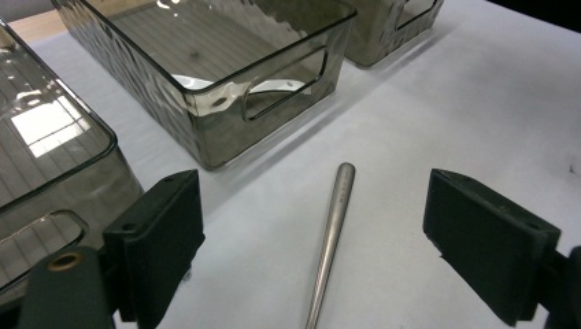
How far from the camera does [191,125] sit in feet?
0.611

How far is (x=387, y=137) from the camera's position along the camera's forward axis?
0.837 feet

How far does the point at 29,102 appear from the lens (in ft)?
0.806

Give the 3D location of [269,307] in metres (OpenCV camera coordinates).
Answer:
(-0.012, 0.082, 0.169)

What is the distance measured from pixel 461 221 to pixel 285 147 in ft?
0.557

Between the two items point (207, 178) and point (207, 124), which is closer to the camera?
point (207, 124)

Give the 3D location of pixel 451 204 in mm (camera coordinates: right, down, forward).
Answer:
(46, 11, 84)

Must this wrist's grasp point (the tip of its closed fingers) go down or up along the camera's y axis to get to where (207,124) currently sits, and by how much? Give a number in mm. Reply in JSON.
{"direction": "up", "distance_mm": 32}

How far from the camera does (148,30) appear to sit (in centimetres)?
32.2

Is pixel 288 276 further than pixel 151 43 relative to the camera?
No

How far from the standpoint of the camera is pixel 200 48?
30.8 cm

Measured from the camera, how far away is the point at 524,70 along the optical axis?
33.3 cm

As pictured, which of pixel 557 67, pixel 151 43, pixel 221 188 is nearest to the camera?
pixel 221 188

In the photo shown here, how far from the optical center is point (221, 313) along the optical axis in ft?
0.545

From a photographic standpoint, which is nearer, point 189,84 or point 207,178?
point 207,178

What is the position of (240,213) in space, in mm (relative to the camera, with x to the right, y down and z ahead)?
(-34, 33, 203)

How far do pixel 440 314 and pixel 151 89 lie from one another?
234 mm

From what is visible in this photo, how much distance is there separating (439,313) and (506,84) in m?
0.264

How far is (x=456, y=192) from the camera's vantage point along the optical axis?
8.2 cm

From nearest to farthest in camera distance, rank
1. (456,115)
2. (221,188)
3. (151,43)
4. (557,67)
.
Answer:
(221,188)
(456,115)
(151,43)
(557,67)

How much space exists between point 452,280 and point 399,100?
0.548ft

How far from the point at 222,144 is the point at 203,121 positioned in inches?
1.20

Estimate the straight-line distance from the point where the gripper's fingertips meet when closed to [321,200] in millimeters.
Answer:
103

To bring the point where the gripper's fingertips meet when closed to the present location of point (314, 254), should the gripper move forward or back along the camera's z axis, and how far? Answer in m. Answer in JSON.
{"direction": "forward", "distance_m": 0.077}

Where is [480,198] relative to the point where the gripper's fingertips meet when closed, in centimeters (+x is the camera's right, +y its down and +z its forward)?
(3.9, 0.1, -3.8)

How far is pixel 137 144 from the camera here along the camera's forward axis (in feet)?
0.760

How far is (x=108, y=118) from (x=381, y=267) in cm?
23.9
